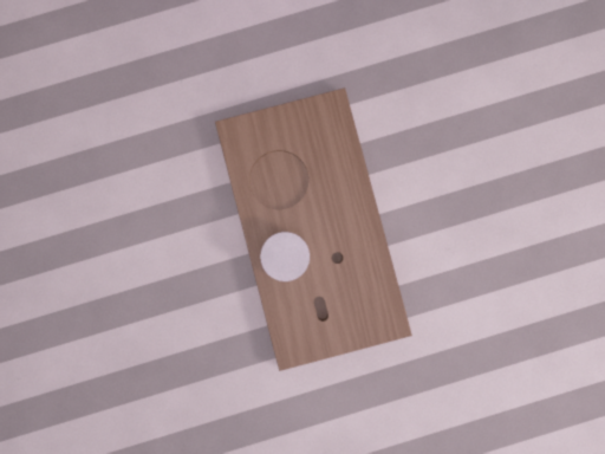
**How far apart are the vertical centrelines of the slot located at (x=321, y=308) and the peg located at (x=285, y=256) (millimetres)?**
43 millimeters

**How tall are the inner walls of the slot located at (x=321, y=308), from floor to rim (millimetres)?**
11 millimeters

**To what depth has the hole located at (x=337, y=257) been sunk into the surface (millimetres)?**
12 millimeters

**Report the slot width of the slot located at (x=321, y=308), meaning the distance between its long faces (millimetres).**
8 millimeters

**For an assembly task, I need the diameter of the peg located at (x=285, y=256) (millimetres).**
32 millimeters

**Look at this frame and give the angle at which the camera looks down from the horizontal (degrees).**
88°

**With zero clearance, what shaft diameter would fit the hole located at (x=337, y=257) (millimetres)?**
8 millimeters

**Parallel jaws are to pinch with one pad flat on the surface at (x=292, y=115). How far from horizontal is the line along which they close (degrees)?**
90°

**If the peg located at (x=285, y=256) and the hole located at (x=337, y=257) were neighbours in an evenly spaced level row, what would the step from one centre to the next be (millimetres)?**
35 millimeters

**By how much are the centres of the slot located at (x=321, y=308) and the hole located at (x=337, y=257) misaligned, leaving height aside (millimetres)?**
37 millimeters

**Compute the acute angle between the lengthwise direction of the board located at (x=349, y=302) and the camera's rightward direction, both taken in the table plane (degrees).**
75°

